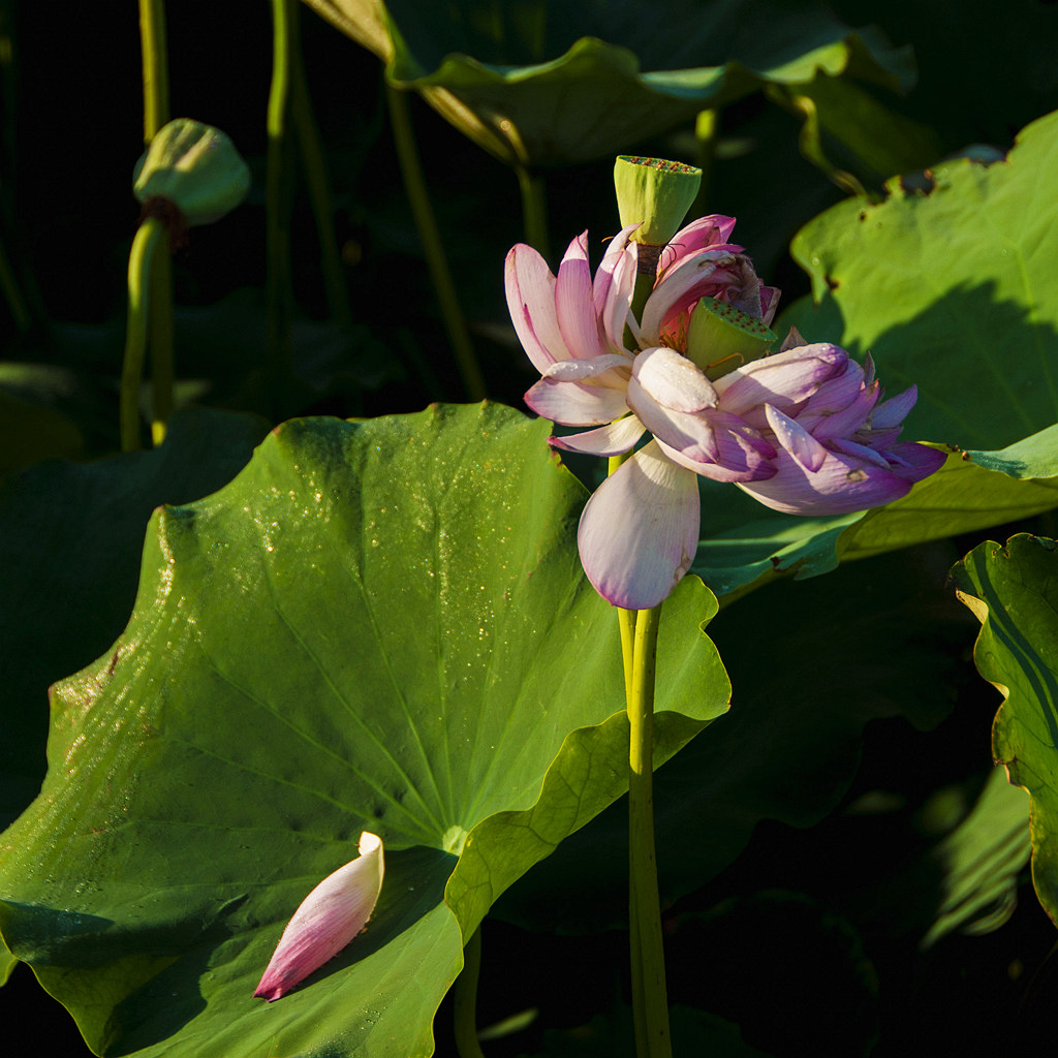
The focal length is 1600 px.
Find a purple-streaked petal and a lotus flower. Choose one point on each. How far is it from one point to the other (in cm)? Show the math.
Purple-streaked petal: pixel (829, 487), depth ≈ 82.2 cm
Lotus flower: pixel (693, 404), depth ≈ 81.4 cm
Difference across the image ≈ 8.2 cm
Depth difference = 82.2 - 81.4 = 0.8 cm
Total distance = √(difference across the image² + depth difference²) = √(8.2² + 0.8²) = 8.2 cm
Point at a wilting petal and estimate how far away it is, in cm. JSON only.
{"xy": [641, 530], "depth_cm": 84.1}
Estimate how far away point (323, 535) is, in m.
1.17
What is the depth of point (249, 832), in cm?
109.9
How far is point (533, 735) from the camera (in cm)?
109.2
